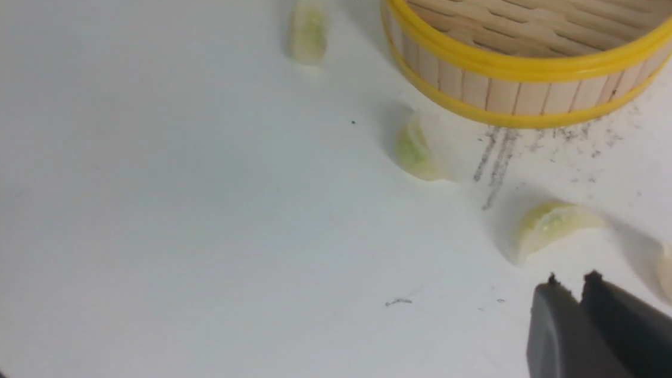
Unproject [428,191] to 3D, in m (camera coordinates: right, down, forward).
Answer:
(0.064, 0.002, 0.375)

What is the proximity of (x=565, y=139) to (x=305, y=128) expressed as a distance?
18.9 cm

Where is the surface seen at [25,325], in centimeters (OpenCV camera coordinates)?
(-21.4, 9.5, 38.3)

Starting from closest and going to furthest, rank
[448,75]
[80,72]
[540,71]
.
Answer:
[540,71]
[448,75]
[80,72]

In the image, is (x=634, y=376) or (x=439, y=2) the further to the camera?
(x=439, y=2)

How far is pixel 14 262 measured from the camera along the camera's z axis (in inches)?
16.00

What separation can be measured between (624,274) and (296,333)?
0.208 m

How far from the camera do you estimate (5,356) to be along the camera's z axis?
0.376 m

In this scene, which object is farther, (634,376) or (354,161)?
(354,161)

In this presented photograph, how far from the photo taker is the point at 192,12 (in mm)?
489

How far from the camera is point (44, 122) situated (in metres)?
0.460

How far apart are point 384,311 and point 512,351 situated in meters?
0.081

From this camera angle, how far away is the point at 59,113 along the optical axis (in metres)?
0.462

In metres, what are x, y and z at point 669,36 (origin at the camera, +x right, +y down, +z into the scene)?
(0.205, -0.094, 0.327)

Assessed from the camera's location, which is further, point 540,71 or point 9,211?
point 9,211

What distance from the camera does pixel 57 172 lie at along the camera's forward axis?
1.428 feet

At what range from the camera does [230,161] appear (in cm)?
41.3

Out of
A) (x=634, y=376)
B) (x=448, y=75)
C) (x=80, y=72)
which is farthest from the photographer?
(x=80, y=72)

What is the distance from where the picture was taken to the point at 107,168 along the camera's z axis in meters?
0.429

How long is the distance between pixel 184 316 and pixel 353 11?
0.279m

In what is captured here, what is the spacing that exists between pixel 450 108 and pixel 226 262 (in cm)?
19.5

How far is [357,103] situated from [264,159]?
0.083 metres

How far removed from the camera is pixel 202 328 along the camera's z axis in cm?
35.9
